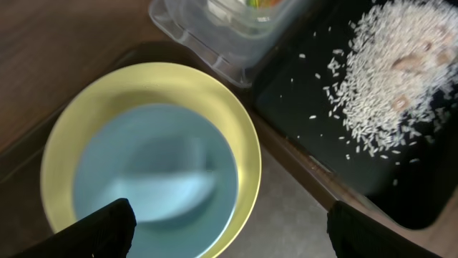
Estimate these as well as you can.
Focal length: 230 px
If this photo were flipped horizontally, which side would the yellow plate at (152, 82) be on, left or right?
Right.

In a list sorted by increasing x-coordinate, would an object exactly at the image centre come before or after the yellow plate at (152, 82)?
After.

